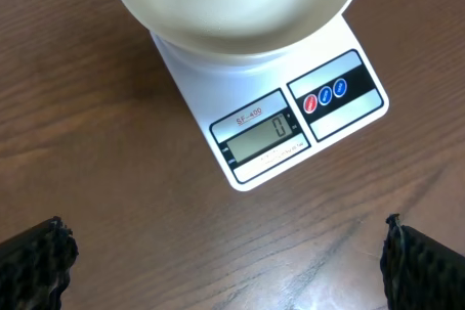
Work out how far the gripper fingertips are from the grey display.
A: 37 centimetres
B: 18 centimetres
C: 9 centimetres
B: 18 centimetres
Please report the left/right offset of the white scale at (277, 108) from the gripper.
A: 4 centimetres to the right
B: 4 centimetres to the left
A: 4 centimetres to the right
Along the line the hand is pointing, how far ahead of the fingertips does the white scale lie?
A: 18 centimetres
B: 8 centimetres
C: 6 centimetres
D: 12 centimetres
A: 18 centimetres
